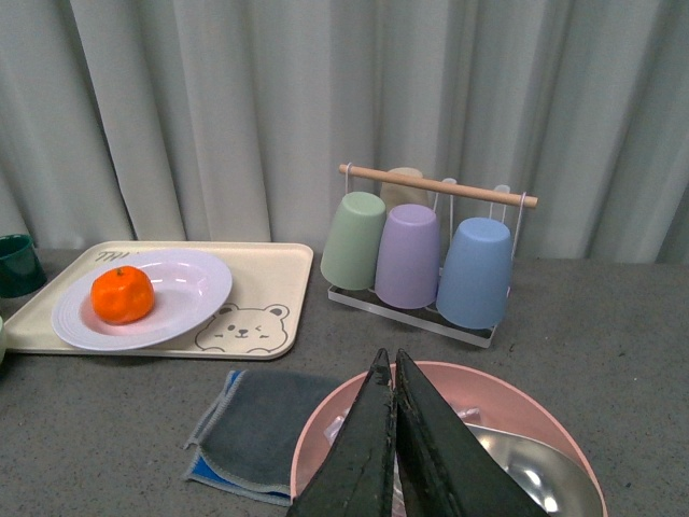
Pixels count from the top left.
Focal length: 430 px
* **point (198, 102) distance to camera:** 59 centimeters
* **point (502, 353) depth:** 52 centimeters
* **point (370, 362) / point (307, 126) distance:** 34 centimeters
